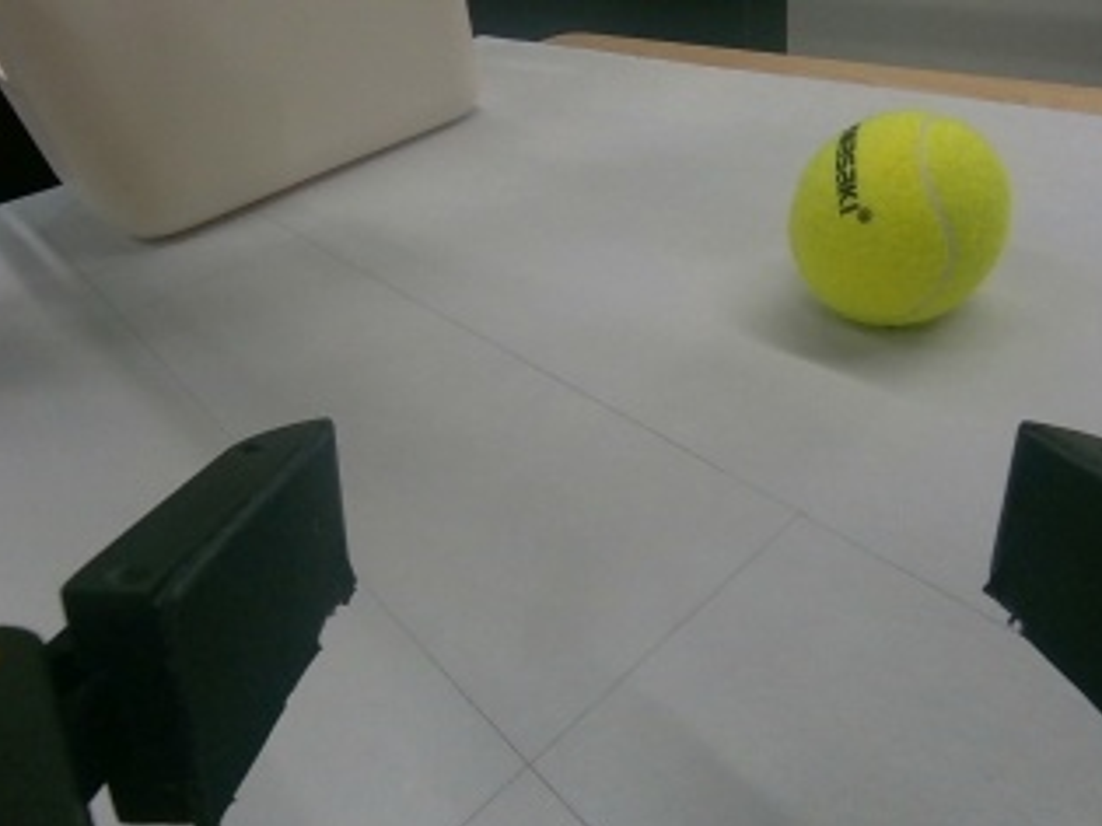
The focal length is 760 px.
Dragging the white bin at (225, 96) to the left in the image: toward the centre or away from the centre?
away from the centre
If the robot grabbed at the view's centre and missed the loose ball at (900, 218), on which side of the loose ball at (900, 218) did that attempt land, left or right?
left
